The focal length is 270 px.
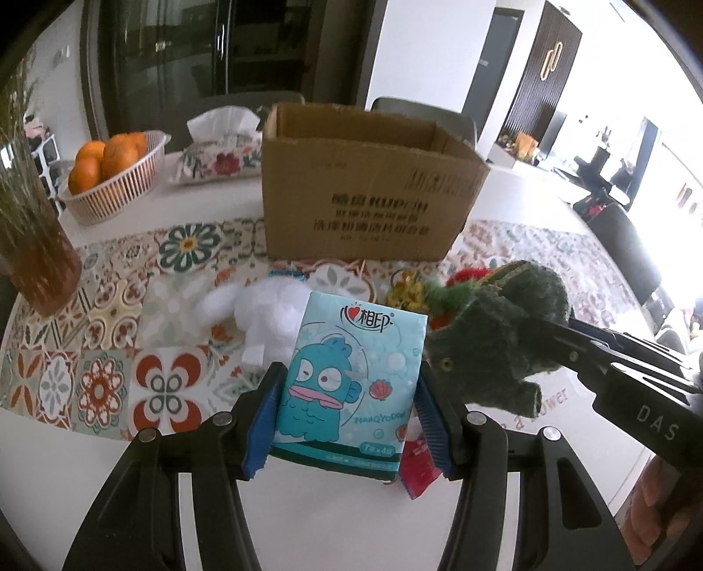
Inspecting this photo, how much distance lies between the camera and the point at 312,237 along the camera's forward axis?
28.9cm

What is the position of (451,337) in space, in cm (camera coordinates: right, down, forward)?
(6.1, 2.3, 15.0)

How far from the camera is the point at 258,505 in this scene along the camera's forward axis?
0.540 ft

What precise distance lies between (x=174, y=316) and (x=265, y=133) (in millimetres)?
209

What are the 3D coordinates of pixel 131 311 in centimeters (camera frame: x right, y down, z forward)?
(-25.5, 1.5, 24.2)

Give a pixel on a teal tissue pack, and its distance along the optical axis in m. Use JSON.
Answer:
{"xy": [351, 373], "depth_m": 0.100}

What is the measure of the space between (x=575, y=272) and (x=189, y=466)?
26.05 inches

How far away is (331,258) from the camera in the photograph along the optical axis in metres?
0.328

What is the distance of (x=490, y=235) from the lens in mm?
427

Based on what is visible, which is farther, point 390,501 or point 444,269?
point 444,269

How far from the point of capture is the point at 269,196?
0.236m

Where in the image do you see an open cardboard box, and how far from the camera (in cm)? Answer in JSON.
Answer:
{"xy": [369, 193], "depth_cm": 24.9}

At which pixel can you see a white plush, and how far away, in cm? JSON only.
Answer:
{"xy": [268, 312], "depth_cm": 20.0}

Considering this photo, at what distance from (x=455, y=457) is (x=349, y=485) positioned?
0.552 ft

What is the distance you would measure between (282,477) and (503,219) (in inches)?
22.29

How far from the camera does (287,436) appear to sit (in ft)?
0.298

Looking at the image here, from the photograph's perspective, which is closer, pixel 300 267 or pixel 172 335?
pixel 172 335

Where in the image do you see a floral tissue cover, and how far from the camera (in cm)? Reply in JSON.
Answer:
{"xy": [219, 153], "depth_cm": 37.0}

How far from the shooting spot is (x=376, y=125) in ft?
1.023

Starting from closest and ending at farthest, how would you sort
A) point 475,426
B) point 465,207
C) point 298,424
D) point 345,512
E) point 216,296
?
point 475,426 → point 298,424 → point 345,512 → point 216,296 → point 465,207

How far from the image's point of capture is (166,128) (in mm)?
428
